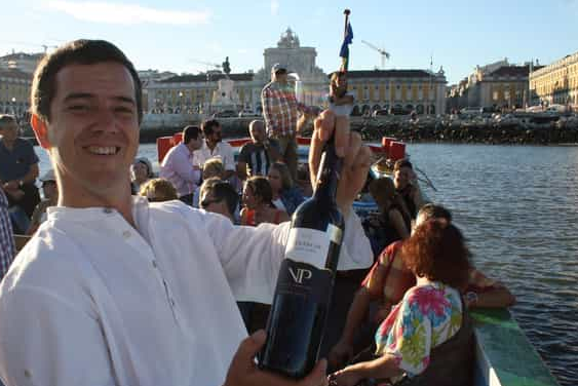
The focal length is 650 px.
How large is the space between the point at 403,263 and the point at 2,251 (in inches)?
68.3

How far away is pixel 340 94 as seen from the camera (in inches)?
52.8

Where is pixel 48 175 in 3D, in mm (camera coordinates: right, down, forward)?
(-2207, -167, 5891)

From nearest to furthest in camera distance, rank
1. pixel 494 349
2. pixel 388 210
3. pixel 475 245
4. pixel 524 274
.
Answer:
pixel 494 349, pixel 388 210, pixel 524 274, pixel 475 245

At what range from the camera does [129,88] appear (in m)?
1.20

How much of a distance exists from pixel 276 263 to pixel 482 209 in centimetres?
1680

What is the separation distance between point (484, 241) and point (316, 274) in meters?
12.4

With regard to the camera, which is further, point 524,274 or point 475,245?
point 475,245

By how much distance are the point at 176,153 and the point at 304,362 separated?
549cm

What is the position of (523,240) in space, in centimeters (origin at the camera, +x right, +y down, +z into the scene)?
(455, 94, 1293)

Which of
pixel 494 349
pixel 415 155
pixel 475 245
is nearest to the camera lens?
pixel 494 349

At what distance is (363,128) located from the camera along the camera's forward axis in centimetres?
6108

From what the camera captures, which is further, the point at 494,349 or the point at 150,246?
the point at 494,349

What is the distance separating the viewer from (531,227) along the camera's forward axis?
14501 mm

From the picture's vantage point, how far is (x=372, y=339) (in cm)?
325

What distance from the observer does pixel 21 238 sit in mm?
4075

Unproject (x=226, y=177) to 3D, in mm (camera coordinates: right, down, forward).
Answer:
(-533, -135, 5526)

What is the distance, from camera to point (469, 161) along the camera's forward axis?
117 feet

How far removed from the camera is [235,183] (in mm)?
6617

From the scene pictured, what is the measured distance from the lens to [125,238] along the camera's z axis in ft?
3.80

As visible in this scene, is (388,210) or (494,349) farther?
(388,210)

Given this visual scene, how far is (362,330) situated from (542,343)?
458cm

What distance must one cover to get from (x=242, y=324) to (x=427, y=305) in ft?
4.05
